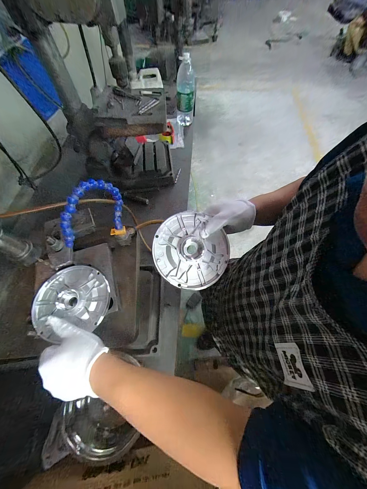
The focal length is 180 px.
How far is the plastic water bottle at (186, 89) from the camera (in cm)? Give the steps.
Endpoints: (186, 51), (185, 126)
True span ≈ 43.5 cm
Span in the image = sqrt((186 - 185)^2 + (126 - 51)^2) = 75 px
Depth = focal length * true span / span in the image = 180 * 43.5 / 75 = 104.4 cm
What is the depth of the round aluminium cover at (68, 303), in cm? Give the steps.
Endpoints: (31, 304), (109, 304)
True span ≈ 14.6 cm
Span in the image = 109 - 31 = 78 px
Depth = focal length * true span / span in the image = 180 * 14.6 / 78 = 33.7 cm
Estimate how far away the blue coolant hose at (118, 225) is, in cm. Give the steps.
Endpoints: (111, 183), (68, 260)
True span ≈ 16.0 cm
Span in the image = sqrt((111 - 68)^2 + (260 - 183)^2) = 88 px
Depth = focal length * true span / span in the image = 180 * 16.0 / 88 = 32.7 cm
